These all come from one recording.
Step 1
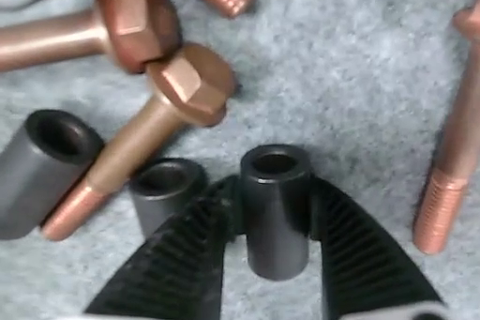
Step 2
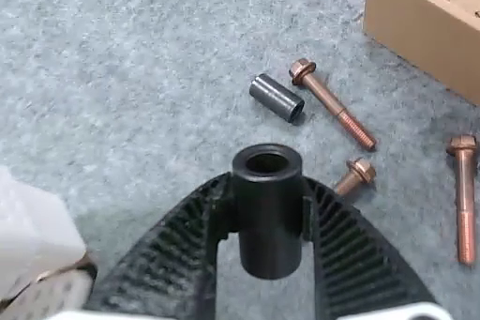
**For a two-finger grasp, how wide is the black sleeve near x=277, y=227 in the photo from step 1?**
1.8 centimetres

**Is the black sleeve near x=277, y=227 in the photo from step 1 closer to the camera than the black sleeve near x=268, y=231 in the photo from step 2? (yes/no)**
yes

